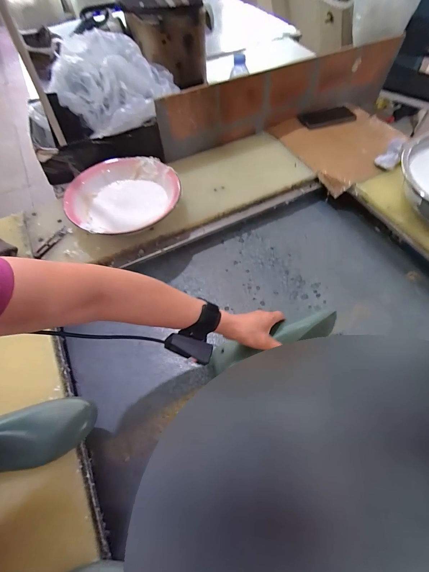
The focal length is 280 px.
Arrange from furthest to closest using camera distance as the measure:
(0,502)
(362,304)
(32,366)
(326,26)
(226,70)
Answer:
(326,26), (226,70), (362,304), (32,366), (0,502)

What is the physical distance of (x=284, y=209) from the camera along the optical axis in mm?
753

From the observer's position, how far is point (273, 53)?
126.2 cm

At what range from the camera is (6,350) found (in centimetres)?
52.4

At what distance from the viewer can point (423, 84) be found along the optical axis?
5.039ft

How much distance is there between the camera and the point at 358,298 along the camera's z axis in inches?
24.02

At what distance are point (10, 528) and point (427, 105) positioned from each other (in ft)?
7.67

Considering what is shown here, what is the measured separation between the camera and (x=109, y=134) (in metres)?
0.70

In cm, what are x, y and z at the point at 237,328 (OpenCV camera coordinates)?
(3.7, 6.8, 45.2)

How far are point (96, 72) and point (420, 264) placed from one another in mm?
896

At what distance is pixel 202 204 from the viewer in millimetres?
706

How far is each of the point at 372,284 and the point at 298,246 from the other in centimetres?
18.6

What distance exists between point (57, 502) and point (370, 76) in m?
1.29

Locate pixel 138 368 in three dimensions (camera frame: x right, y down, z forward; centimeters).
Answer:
(-15.0, 16.2, 55.2)

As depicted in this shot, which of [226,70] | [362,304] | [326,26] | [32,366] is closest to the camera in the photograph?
[32,366]

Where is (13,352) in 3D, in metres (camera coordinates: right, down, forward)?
(-0.377, 0.124, 0.528)

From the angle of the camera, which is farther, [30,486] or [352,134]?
[352,134]

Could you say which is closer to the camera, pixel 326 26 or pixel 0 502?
pixel 0 502

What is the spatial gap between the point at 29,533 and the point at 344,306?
2.103 feet

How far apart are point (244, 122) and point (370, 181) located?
388 mm

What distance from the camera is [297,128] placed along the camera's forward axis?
0.84 m

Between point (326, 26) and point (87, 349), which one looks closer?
point (87, 349)

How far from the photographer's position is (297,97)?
0.83 meters
